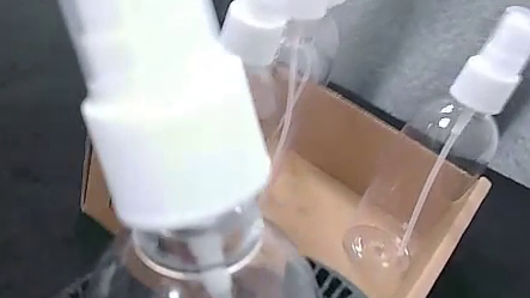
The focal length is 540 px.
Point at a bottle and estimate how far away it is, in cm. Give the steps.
Location: (445, 146)
Opposite edges: (413, 117), (482, 171)
Apparent size = √((482 - 413)² + (171 - 117)²) = 88 px
Actual size ≈ 3.8 cm
Depth = focal length × actual size / apparent size = 540 × 3.8 / 88 = 23.3 cm
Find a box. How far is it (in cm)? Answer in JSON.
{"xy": [329, 170], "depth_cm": 33.3}
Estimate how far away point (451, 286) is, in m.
0.291
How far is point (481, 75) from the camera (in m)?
0.227
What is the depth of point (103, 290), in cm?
10.0
